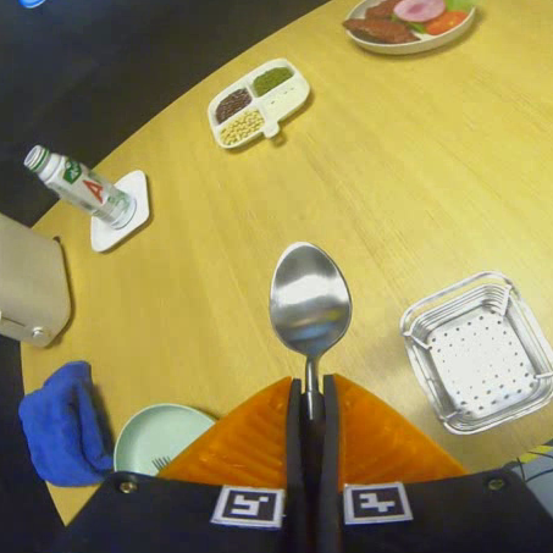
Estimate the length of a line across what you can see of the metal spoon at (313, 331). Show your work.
Actual span ≈ 2.7 cm
Opposite edges: (275, 331), (347, 331)
Span in the image = 347 - 275 = 72 px
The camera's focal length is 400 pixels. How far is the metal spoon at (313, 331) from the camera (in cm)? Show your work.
Depth = focal length × actual span / span in the image = 400 × 2.7 / 72 = 15.0 cm
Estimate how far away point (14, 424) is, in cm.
56.7
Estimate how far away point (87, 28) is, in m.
0.555
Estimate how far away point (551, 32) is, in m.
0.435
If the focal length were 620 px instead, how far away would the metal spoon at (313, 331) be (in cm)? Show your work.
Depth = focal length × actual span / span in the image = 620 × 2.7 / 72 = 23.2 cm
